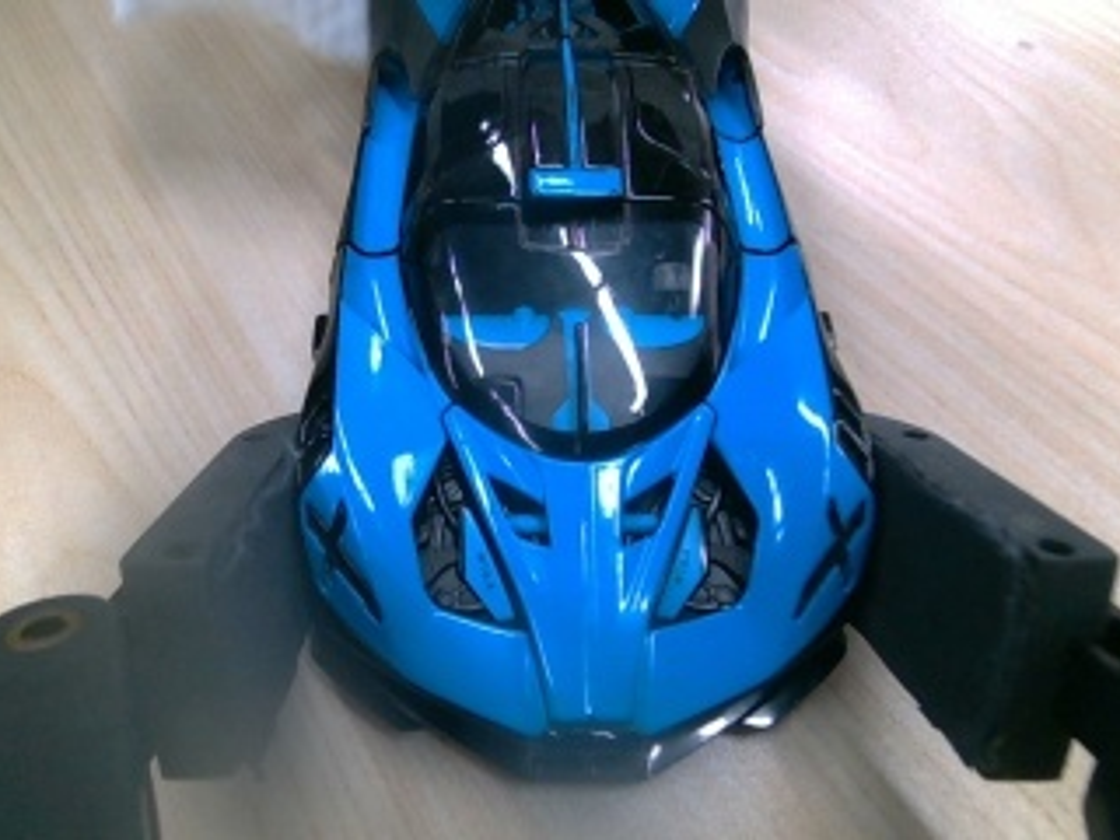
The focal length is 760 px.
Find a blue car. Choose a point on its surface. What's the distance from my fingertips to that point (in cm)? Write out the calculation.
Where the fingertips would meet: pixel (566, 463), depth ≈ 11.2 cm
Blue car: pixel (586, 498), depth ≈ 7.6 cm
Ahead = object depth - fingertip depth = 7.6 - 11.2 = -3.6 cm
Right of the fingertips ≈ -0.1 cm
Down from the fingertips ≈ 0.1 cm
Distance = √(ahead² + right² + down²) = √((-3.6)² + (-0.1)² + 0.1²) = 3.6 cm
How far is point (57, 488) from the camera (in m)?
0.113
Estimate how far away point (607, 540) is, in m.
0.078
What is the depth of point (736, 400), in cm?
8.1
